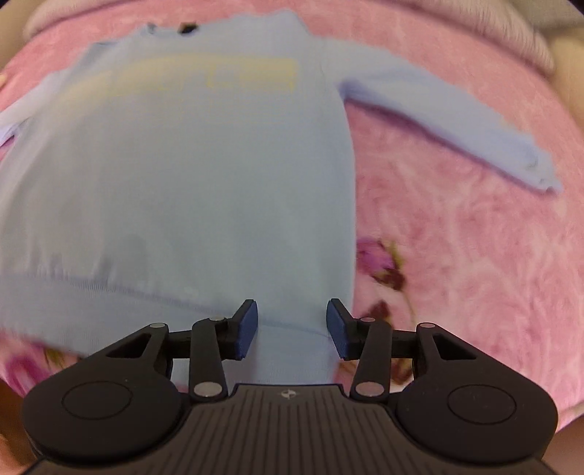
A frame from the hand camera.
> The spot at x=448, y=168 further away than the spot at x=69, y=284?
a. No b. Yes
b
> The spot at x=123, y=181 further away than the spot at x=147, y=337?
a. Yes b. No
a
> The spot at x=501, y=144 further away than the spot at x=339, y=120?
a. Yes b. No
a
> How far off is the spot at x=127, y=231 from whoever took this picture?
a. 276 mm b. 152 mm
b
